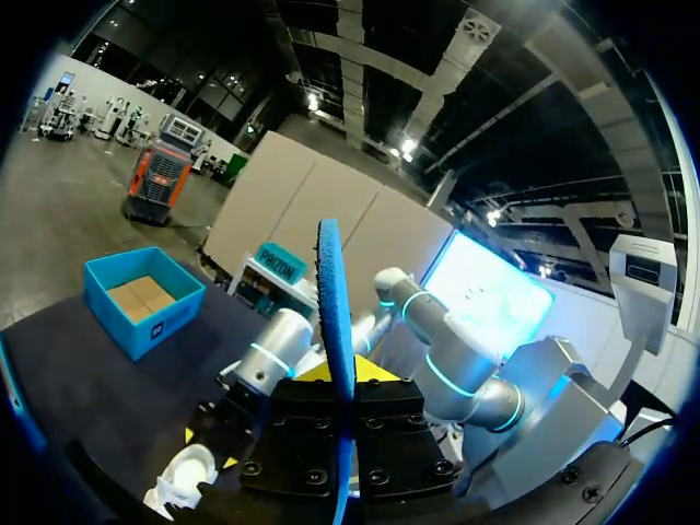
how far between the surface at (233, 305) and the surface at (370, 230) Answer: 153 cm.
what is distance of the surface at (191, 399) to the camera Answer: 43 cm.
Find which of the surface at (370, 230) and the surface at (399, 183) lies farther from the camera. Answer: The surface at (399, 183).
